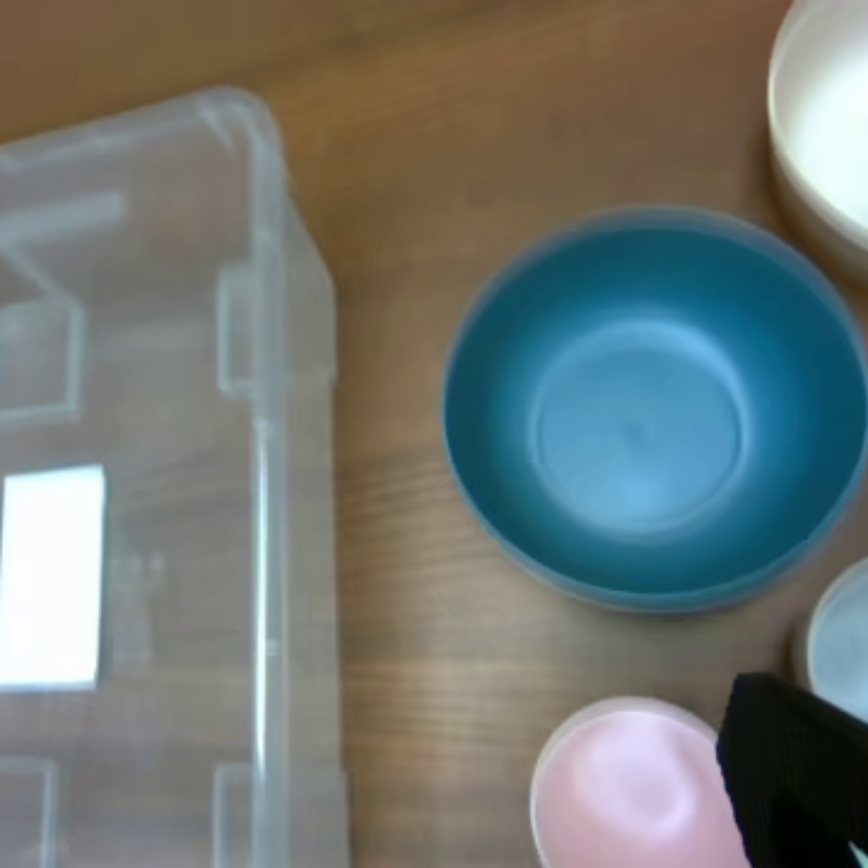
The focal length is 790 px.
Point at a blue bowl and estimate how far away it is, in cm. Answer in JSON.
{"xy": [659, 411], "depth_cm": 38.0}
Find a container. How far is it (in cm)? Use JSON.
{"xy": [51, 370], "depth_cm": 50.1}
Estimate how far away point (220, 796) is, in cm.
40.3
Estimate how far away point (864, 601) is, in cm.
32.0
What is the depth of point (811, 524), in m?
0.298
